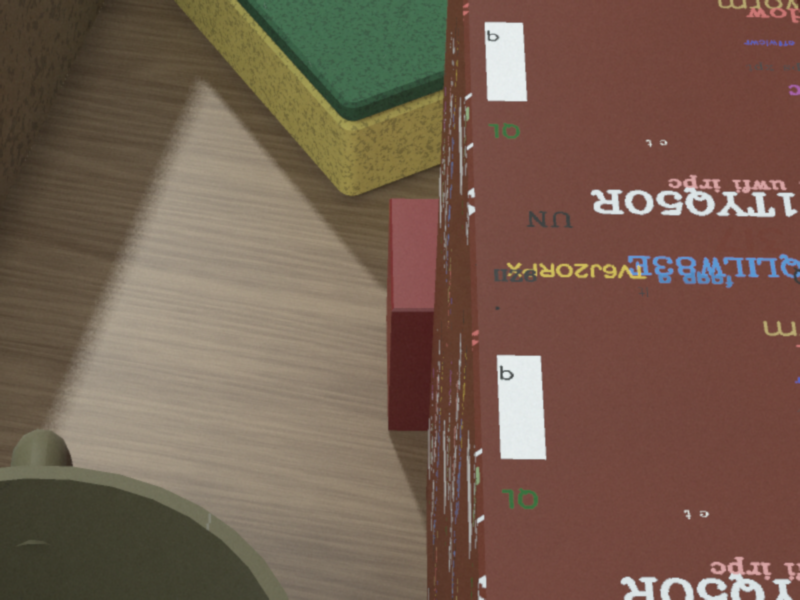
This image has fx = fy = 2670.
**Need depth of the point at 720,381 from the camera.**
356 mm.

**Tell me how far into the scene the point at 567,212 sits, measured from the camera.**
380 mm.

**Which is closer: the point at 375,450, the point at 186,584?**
The point at 186,584.

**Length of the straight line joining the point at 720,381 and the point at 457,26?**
105 mm.

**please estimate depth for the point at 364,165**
649 mm.

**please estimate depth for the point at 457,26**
439 mm.

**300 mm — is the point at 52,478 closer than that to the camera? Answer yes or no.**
No.

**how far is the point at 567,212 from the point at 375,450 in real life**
222 mm.

